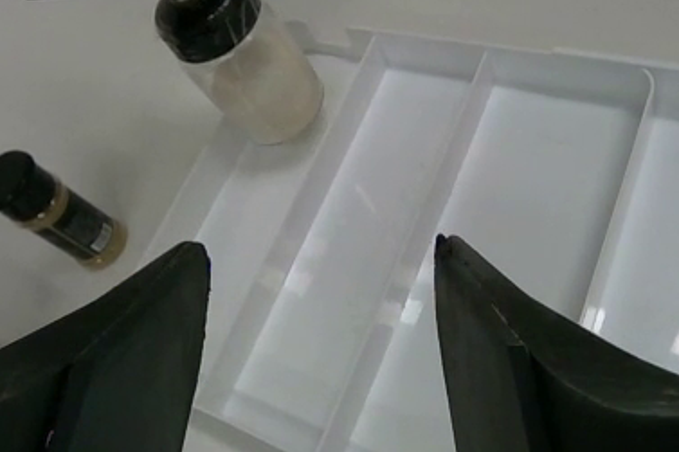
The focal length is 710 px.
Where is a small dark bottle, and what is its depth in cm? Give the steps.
Location: (15, 188)
Edge pixels: (38, 234), (66, 188)
Span in pixels = √((66 - 38)² + (234 - 188)²) = 54 px
Physical span ≈ 3.3 cm
Depth = focal length × physical span / span in pixels = 710 × 3.3 / 54 = 43.4 cm
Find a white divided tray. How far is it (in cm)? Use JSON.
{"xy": [620, 184], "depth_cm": 40.3}
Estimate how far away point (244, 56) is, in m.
0.411
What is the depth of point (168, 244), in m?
0.483
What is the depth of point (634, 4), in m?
0.466
